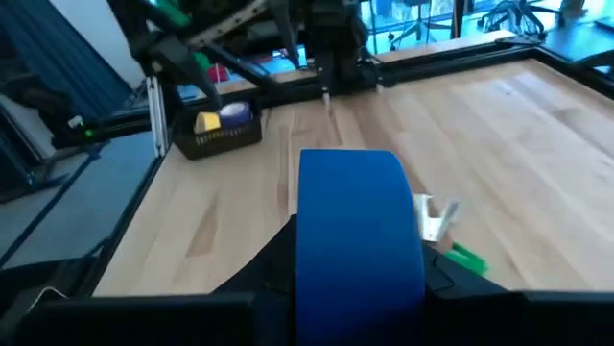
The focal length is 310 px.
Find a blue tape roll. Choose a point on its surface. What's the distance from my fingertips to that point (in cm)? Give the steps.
Where the fingertips would meet: pixel (344, 225), depth ≈ 10.9 cm
Blue tape roll: pixel (235, 111), depth ≈ 53.8 cm
Forward = object depth − fingertip depth = 53.8 − 10.9 = 42.9 cm
Right of the fingertips ≈ -14.7 cm
Down from the fingertips ≈ -12.3 cm
Straight-line distance = √(forward² + right² + down²) = √(42.9² + (-14.7)² + (-12.3)²) = 47.0 cm
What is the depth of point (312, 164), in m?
0.078
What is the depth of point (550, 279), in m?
0.275
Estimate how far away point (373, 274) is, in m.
0.061
